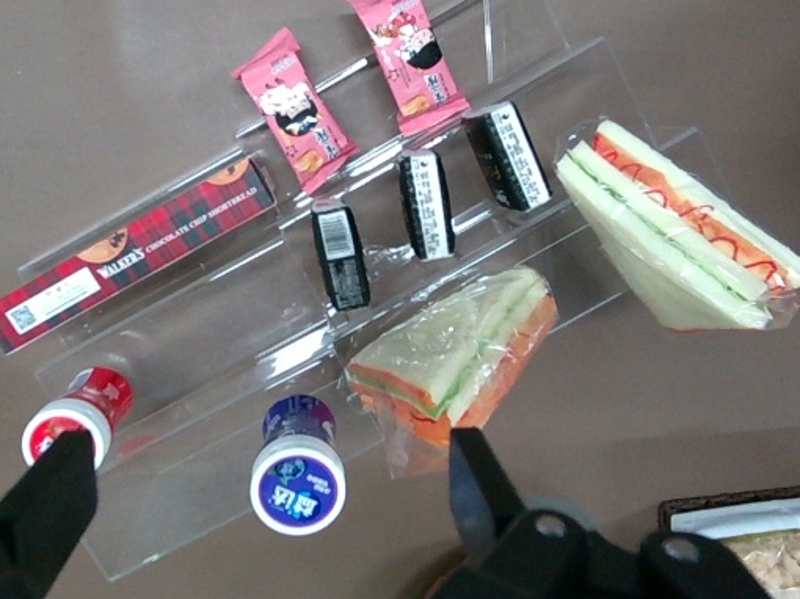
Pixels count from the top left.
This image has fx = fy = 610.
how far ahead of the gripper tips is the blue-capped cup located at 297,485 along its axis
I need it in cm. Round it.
About 17 cm.
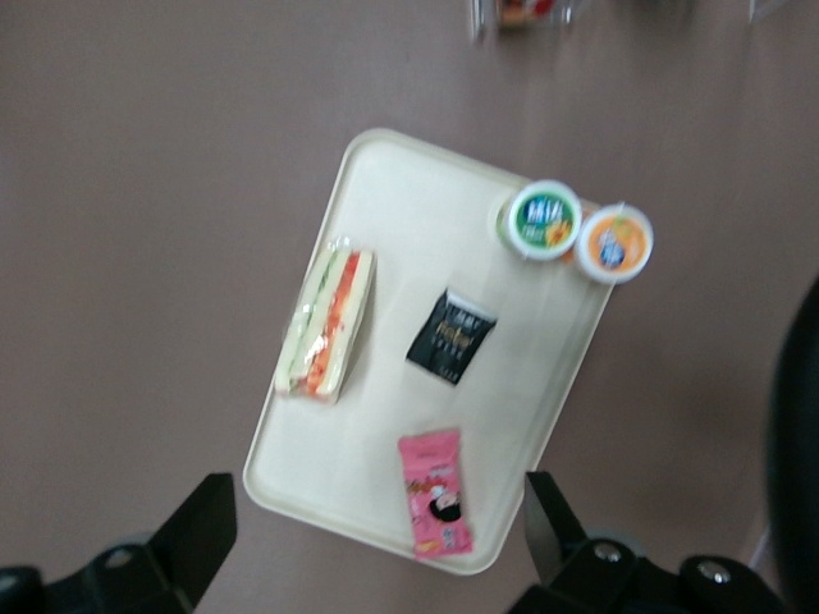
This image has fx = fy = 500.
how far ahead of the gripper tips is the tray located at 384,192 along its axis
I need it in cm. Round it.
About 31 cm.
